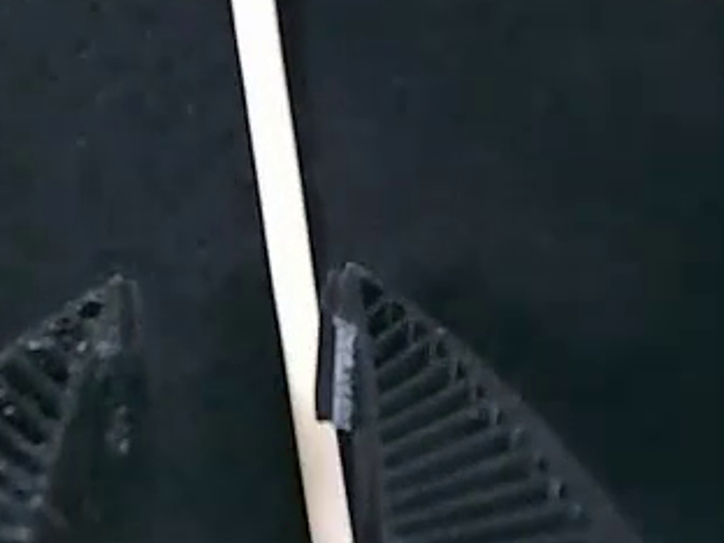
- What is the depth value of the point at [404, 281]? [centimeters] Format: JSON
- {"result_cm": 15.8}
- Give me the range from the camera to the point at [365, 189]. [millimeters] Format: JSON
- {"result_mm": 156}
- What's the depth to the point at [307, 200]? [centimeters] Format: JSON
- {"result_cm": 15.4}
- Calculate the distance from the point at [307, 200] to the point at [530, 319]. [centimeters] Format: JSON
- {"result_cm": 3.8}
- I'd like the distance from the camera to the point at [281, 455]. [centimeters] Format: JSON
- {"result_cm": 15.8}
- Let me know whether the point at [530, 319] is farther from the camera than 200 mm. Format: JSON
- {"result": false}
